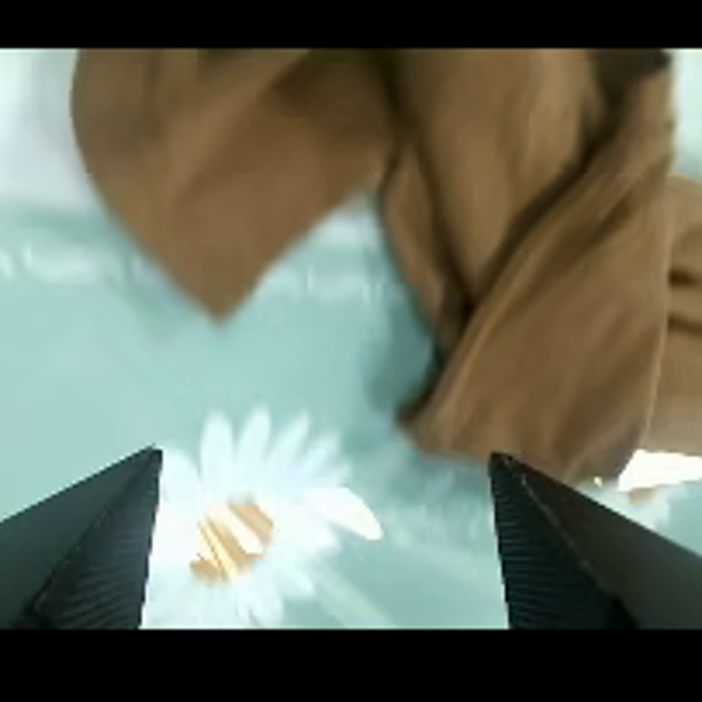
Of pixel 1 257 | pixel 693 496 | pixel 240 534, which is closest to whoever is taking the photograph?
pixel 1 257

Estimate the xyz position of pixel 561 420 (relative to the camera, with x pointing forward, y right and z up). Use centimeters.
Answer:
(38.9, 9.8, -3.2)

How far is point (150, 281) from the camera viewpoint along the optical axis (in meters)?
0.271

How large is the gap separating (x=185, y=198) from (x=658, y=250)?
0.223m

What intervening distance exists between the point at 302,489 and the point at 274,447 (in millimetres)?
28

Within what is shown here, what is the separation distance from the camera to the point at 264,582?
1.139ft

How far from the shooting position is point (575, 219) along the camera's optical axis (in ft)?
1.156

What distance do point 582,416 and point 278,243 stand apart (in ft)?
0.588

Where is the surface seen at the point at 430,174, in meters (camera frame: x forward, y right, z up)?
(0.320, 0.030, 0.068)

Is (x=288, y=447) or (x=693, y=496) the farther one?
(x=693, y=496)

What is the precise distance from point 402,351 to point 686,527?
35.0 centimetres

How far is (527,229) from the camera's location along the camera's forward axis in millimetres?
347

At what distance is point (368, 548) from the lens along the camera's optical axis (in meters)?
0.383

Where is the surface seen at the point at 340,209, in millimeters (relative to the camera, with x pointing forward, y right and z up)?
(309, -4, 53)

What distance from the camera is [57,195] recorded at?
0.244m

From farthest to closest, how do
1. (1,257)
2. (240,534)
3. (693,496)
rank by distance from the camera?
(693,496)
(240,534)
(1,257)

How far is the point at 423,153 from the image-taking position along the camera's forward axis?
314 millimetres

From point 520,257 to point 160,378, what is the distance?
15.6cm

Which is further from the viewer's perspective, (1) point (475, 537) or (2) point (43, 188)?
(1) point (475, 537)

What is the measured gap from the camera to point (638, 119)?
353 millimetres

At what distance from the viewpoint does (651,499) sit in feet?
1.802

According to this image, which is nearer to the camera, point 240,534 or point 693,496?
point 240,534

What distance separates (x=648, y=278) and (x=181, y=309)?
0.213 metres
